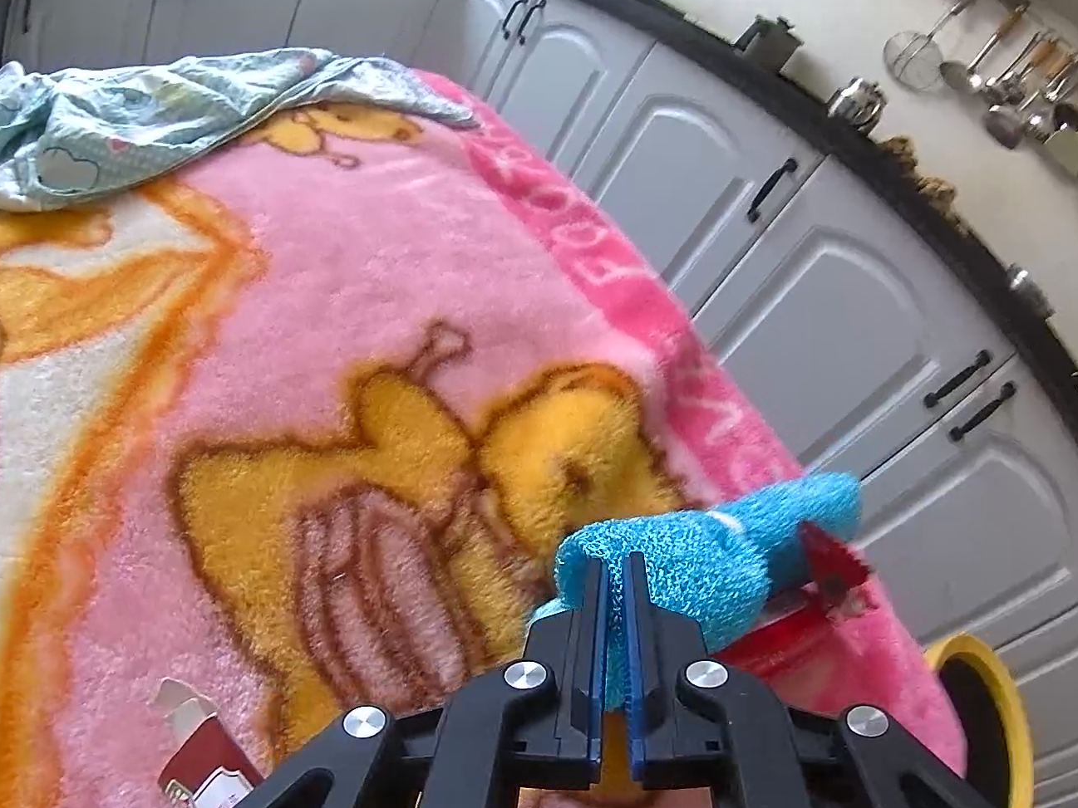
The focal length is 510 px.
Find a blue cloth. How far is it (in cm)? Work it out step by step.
Pixel: (716, 565)
Edge pixels: (674, 513), (744, 634)
Span in the image = √((744 − 674)² + (634 − 513)²) = 140 px
Actual span ≈ 4.2 cm
Depth = focal length × actual span / span in the image = 510 × 4.2 / 140 = 15.3 cm
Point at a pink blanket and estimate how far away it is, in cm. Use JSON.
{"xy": [287, 416], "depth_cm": 15.8}
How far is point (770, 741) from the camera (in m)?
0.063
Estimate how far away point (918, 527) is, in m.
0.704
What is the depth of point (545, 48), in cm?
85.5
